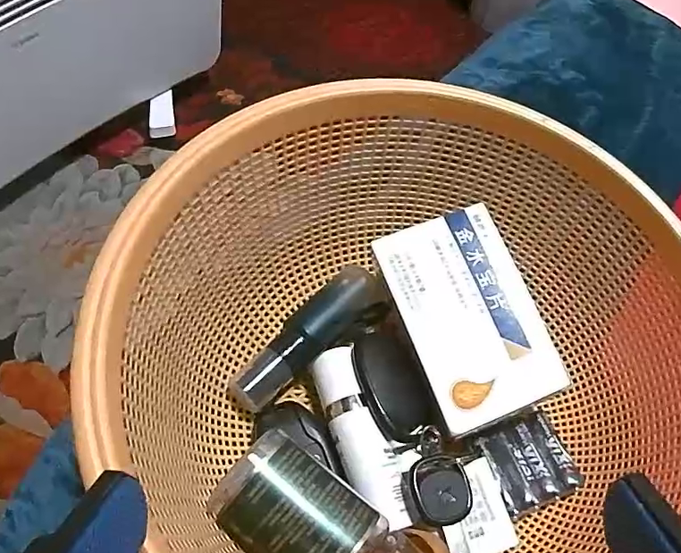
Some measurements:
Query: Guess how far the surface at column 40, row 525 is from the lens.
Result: Maybe 0.237 meters.
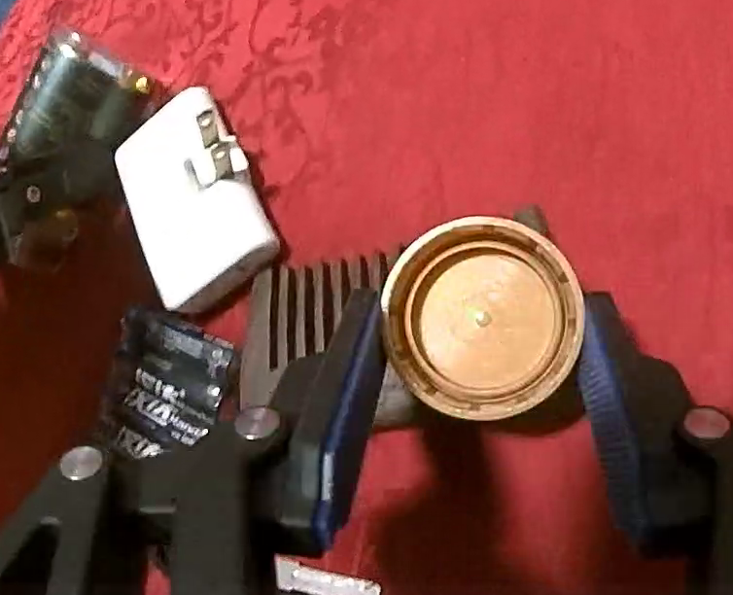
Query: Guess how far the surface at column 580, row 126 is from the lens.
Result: Maybe 0.138 meters.
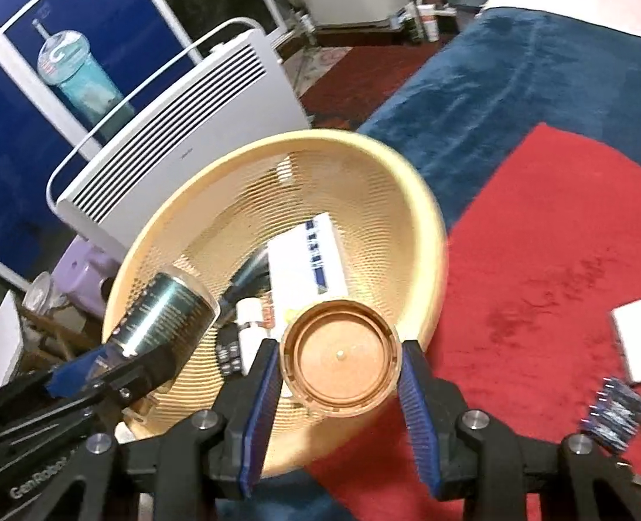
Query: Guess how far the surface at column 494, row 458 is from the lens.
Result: Maybe 0.061 meters.
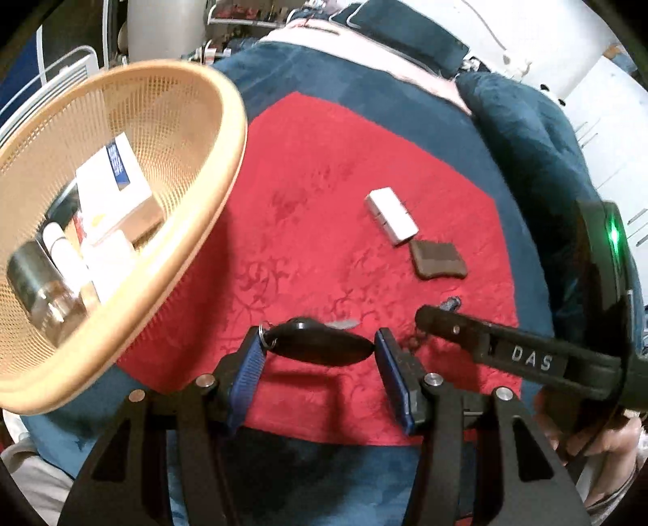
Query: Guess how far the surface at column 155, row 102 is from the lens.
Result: Maybe 0.150 meters.
